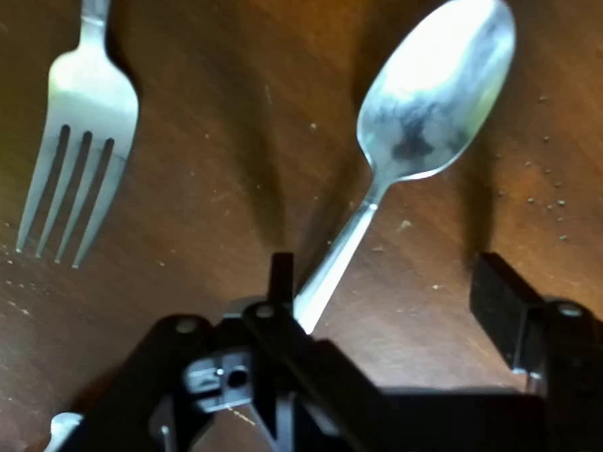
In camera coordinates, the spot at (293, 83) has a depth of 14.8 cm.
In camera coordinates, the spot at (474, 45) has a depth of 13.6 cm.
In camera coordinates, the spot at (303, 176) has a depth of 16.0 cm.
In camera coordinates, the spot at (318, 34) has a depth of 14.2 cm.
In camera coordinates, the spot at (128, 300) has a depth of 18.2 cm.
In camera coordinates, the spot at (281, 335) has a depth of 11.2 cm.
